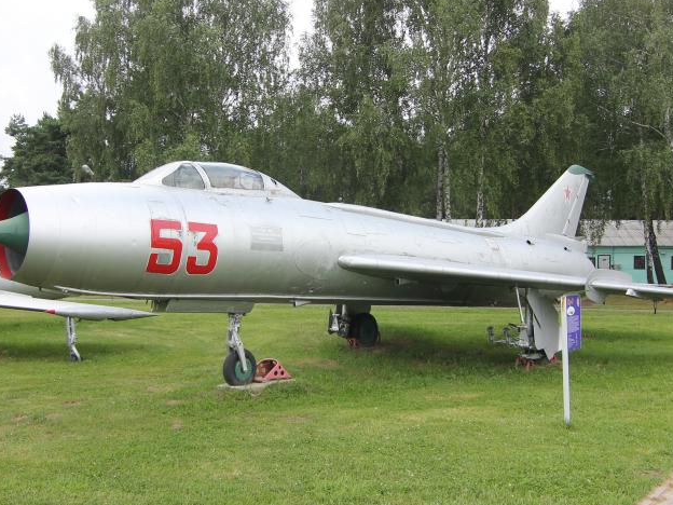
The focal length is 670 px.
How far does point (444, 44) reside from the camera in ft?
77.5

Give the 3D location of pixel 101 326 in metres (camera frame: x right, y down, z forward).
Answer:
(-6.33, 1.99, 17.85)

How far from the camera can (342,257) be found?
9113 mm

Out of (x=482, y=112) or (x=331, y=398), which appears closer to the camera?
(x=331, y=398)

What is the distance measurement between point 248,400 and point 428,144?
58.0ft

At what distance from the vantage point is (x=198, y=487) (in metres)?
5.08

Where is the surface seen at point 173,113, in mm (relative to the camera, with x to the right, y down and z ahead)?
(-6794, -5749, 27632)

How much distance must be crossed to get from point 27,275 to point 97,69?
83.0 ft

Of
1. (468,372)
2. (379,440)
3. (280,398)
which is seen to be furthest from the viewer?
(468,372)

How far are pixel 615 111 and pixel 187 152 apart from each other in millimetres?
16948

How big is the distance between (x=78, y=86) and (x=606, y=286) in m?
26.7

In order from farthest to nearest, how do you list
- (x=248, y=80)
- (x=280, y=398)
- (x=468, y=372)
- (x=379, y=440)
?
(x=248, y=80) > (x=468, y=372) > (x=280, y=398) > (x=379, y=440)

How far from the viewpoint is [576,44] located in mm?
24744

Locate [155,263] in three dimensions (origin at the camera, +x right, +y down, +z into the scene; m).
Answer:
(-1.96, 0.12, 7.19)

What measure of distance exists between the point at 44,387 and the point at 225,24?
22.1 meters

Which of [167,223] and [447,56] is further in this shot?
[447,56]

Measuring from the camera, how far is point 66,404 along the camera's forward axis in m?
8.33

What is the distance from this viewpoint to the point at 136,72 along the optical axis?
90.8 feet

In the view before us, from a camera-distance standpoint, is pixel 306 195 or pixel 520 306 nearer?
pixel 520 306

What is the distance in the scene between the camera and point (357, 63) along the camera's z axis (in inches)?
1006

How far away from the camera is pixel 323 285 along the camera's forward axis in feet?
29.6

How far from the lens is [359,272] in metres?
9.36

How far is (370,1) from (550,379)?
62.5 ft
